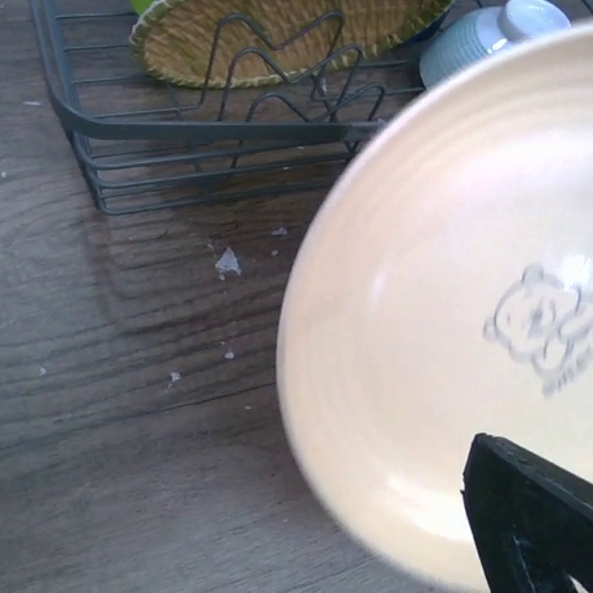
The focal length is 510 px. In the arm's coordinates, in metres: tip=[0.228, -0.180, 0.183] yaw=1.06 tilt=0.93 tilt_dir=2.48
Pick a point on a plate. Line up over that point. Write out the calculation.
Plate: at (453, 291)
Where the gripper would land: (155, 517)
Offset right in the picture ≈ 0.090 m
Offset up in the picture ≈ 0.066 m
Picture right, in the arm's axes = (cos(yaw), sin(yaw)) = (cos(1.06), sin(1.06)) = (0.489, 0.872)
Picture up, in the arm's axes = (-sin(yaw), cos(yaw)) = (-0.872, 0.489)
Move = offset right × picture right + offset up × picture up = 0.090 × (0.489, 0.872) + 0.066 × (-0.872, 0.489) = (-0.014, 0.111) m
Target = tip + move = (0.228, -0.180) + (-0.014, 0.111) = (0.214, -0.069) m
Length of the move = √((-0.014)² + 0.111²) = 0.112 m
Lined up before moving (within 0.02 m)? 0.112 ≥ 0.02, so no
